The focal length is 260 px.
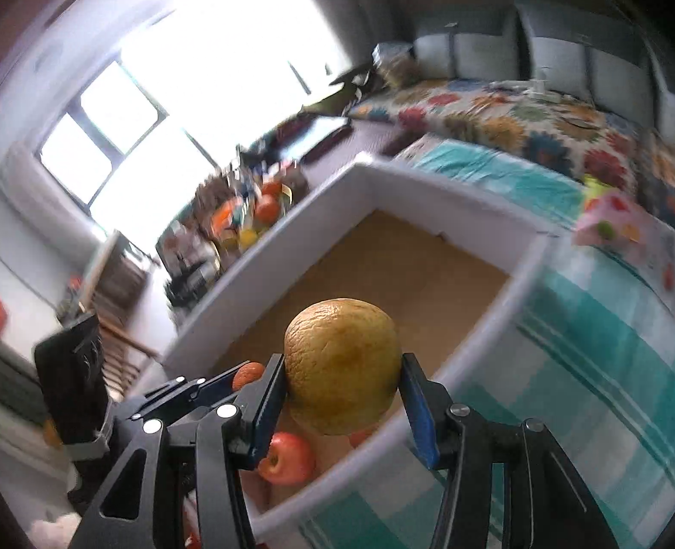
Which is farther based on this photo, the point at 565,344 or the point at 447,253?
the point at 447,253

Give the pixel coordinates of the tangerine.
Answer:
(248, 375)

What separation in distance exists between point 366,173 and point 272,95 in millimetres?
2793

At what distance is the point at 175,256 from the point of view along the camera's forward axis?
1.008 metres

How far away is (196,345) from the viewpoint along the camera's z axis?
37.3 cm

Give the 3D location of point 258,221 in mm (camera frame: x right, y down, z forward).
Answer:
(-201, -136, 646)

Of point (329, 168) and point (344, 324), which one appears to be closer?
point (344, 324)

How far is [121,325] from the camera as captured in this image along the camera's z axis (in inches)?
77.36

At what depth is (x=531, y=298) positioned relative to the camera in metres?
0.240

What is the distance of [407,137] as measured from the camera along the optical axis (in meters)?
0.733

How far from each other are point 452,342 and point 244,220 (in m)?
0.570

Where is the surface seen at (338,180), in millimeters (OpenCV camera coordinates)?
(2, -142, 382)

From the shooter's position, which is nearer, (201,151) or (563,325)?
(563,325)

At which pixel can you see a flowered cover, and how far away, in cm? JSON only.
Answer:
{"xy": [509, 122], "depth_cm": 55.3}

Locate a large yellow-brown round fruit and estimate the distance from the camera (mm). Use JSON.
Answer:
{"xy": [342, 366], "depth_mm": 91}

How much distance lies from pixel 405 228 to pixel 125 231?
2.946 meters

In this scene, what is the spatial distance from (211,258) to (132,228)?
7.789 feet

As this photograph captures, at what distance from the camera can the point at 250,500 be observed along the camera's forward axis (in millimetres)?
234

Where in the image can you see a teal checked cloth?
(595, 383)

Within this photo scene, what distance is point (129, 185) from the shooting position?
76.73 inches

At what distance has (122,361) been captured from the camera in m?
1.253
